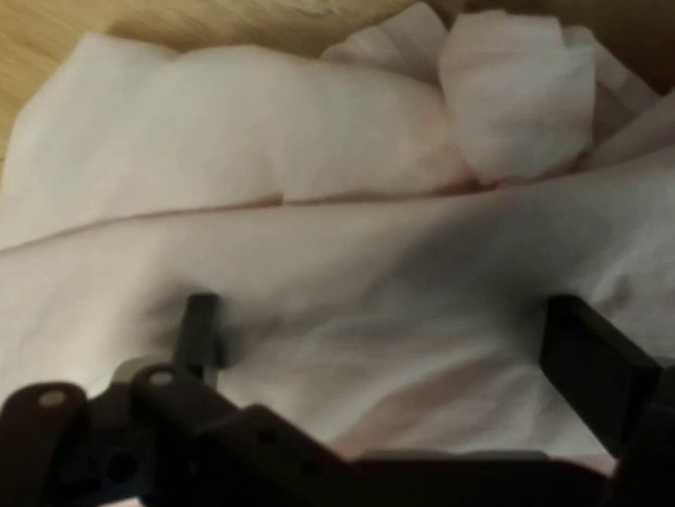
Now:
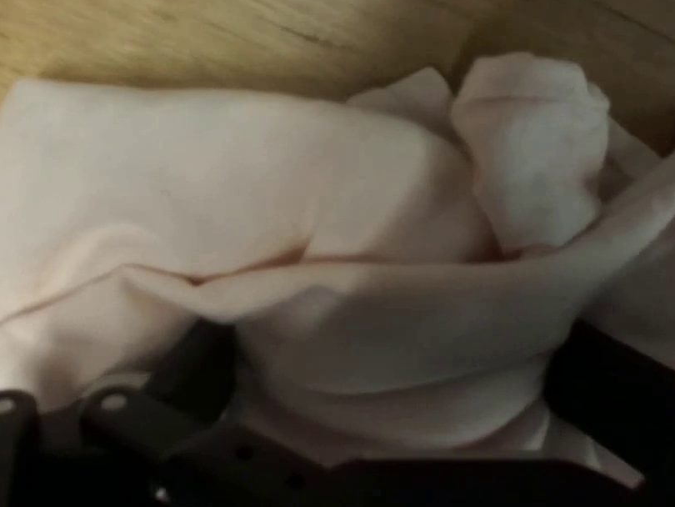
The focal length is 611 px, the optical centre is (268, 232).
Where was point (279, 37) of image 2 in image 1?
out of view
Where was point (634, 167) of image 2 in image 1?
moved
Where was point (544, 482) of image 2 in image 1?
on the gripper
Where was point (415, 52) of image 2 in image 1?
out of view
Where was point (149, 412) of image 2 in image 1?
on the gripper
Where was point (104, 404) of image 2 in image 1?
on the gripper
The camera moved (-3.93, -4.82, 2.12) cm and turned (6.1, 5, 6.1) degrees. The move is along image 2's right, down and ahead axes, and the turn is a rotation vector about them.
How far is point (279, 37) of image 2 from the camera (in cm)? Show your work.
Match in image 1: out of view, so can't triangulate
Estimated depth ≈ 14.3 cm
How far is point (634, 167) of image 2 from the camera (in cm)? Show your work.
Match in image 1: it moved, so can't triangulate
Estimated depth ≈ 14.2 cm
